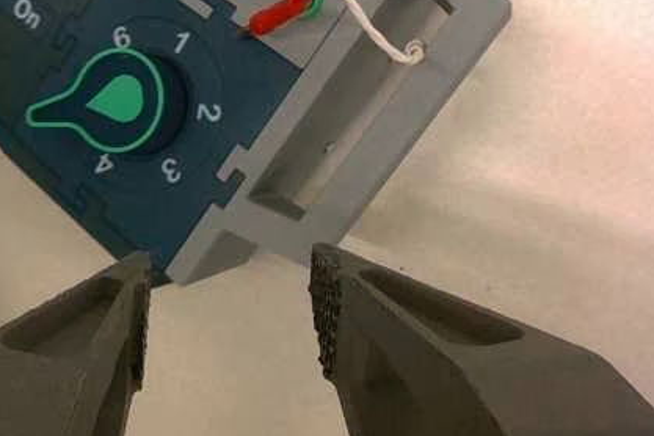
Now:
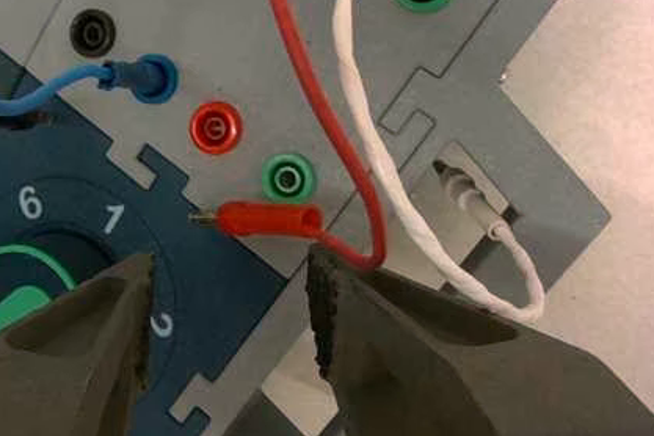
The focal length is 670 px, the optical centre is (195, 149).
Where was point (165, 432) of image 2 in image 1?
[212, 191]
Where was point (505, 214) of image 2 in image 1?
[446, 9]
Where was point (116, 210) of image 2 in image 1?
[184, 36]
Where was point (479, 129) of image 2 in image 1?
out of view
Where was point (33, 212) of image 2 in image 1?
[123, 44]
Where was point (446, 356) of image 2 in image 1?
on the gripper
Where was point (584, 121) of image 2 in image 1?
[526, 4]
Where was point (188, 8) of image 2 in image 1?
out of view
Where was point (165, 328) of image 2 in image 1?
[215, 114]
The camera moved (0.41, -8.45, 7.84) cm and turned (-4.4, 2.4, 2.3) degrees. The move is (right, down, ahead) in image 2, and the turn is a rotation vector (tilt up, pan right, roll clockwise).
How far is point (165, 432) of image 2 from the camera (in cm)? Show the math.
Same point in image 1: (212, 191)
Lens distortion: small
With the camera's turn undone = (212, 191) rotated by (4.4, -2.4, -2.3) degrees = (185, 139)
Parallax in y = 139 - 432 = -293 px
Pixels from centre = 139 - 149 = -10 px
Depth = (focal length · move down - pixels from centre · move ahead) / parallax = (670 · (-8.45) - (-10) · 7.84) / (-293) = (-5661.5 - (-78.4)) / (-293) = -5583.1 / (-293) = 19.1 cm
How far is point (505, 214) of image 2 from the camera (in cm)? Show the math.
Same point in image 1: (446, 9)
Lens distortion: small
With the camera's turn undone = (446, 9) rotated by (4.4, -2.4, -2.3) degrees = (412, -53)
Parallax in y = -53 - 214 = -267 px
Pixels from centre = -53 - 149 = -202 px
Depth = (focal length · move down - pixels from centre · move ahead) / parallax = (670 · (-8.45) - (-202) · 7.84) / (-267) = (-5661.5 - (-1583.68)) / (-267) = -4077.82 / (-267) = 15.3 cm
